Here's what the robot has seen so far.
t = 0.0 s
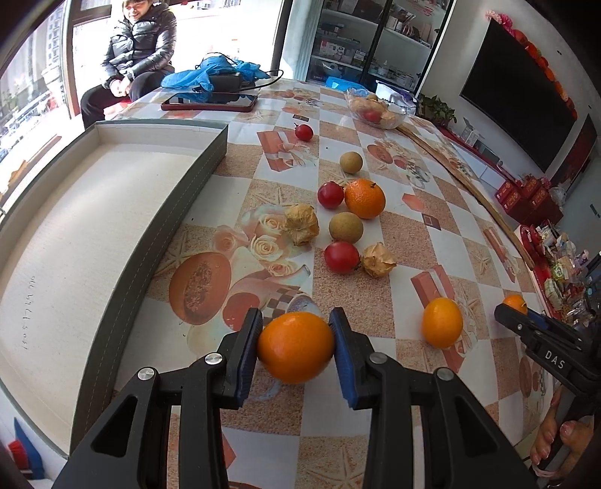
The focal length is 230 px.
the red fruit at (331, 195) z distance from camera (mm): 191
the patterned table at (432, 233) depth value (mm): 219
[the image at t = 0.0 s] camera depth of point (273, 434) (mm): 97
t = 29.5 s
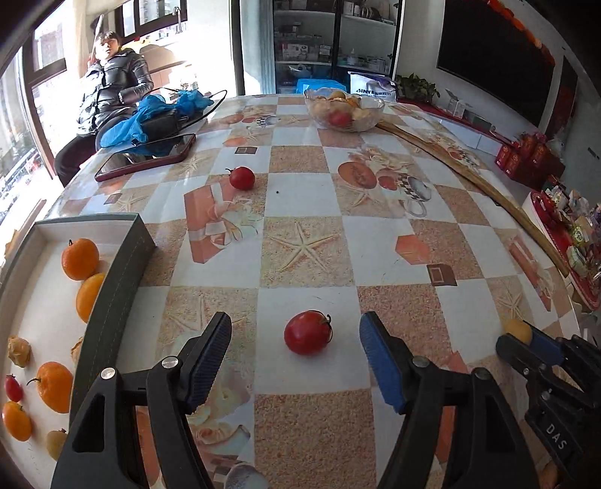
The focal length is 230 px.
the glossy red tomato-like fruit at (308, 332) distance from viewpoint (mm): 110
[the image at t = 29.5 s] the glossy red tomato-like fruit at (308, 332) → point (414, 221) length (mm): 145
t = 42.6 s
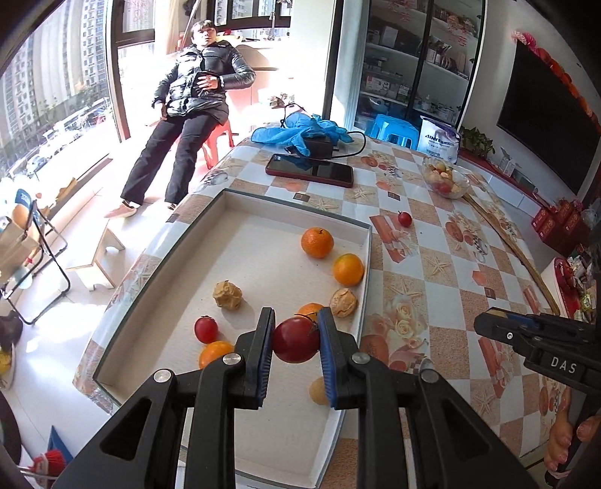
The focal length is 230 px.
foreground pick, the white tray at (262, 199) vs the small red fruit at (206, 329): small red fruit
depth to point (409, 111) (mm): 1417
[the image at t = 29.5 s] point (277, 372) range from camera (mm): 114
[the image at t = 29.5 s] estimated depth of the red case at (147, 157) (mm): 248
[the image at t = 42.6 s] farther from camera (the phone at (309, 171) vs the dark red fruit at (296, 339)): phone
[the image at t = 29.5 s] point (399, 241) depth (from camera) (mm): 173
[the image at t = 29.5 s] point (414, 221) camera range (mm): 188
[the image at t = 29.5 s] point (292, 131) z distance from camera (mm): 292
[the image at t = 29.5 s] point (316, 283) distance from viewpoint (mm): 149
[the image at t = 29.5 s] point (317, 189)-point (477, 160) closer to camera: point (317, 189)
